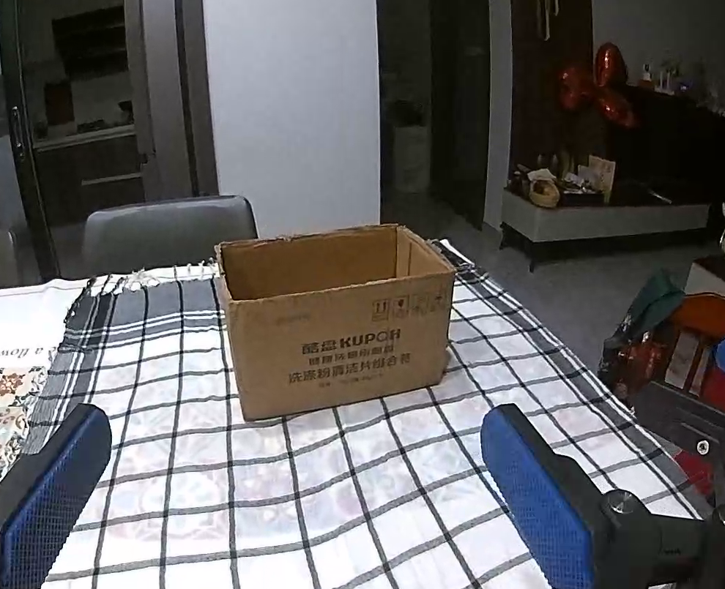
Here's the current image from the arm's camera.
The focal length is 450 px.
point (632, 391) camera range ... 25.0 inches
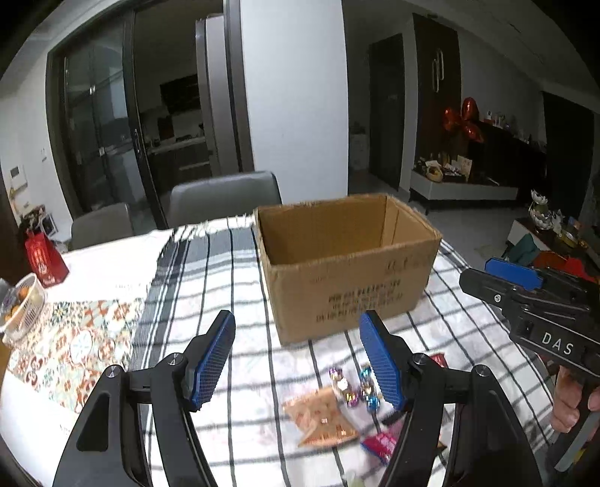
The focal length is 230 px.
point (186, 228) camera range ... 25.2 inches
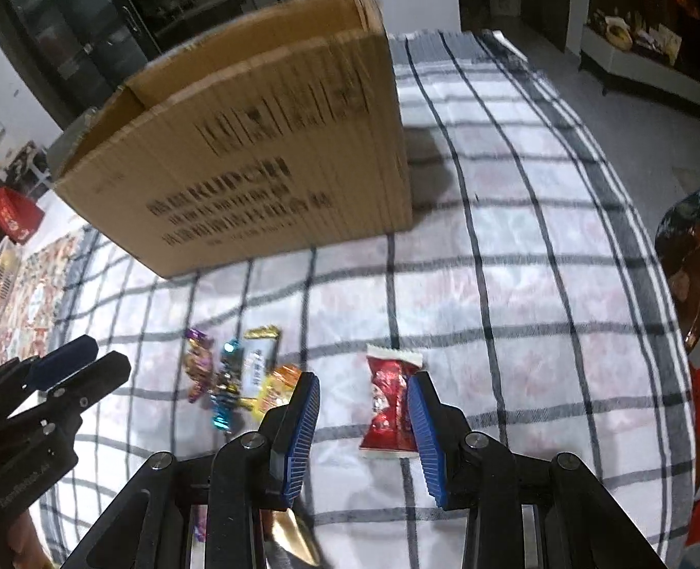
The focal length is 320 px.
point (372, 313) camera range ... 8.2 inches
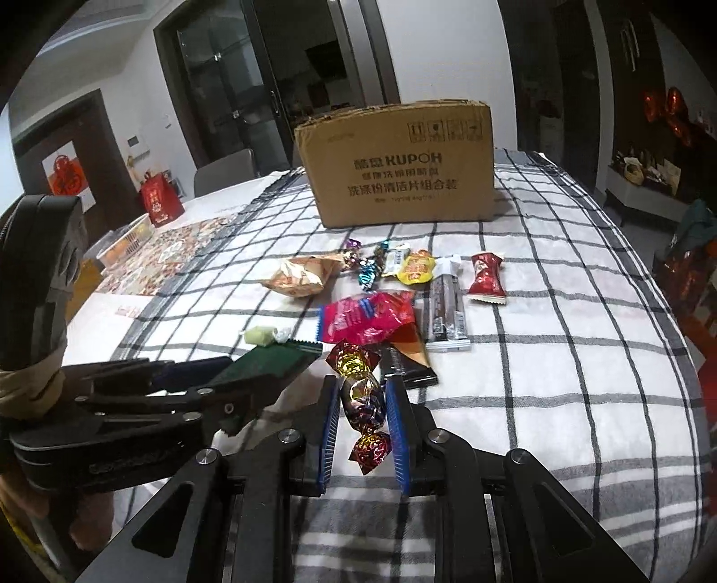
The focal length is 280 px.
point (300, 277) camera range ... 9.8 inches
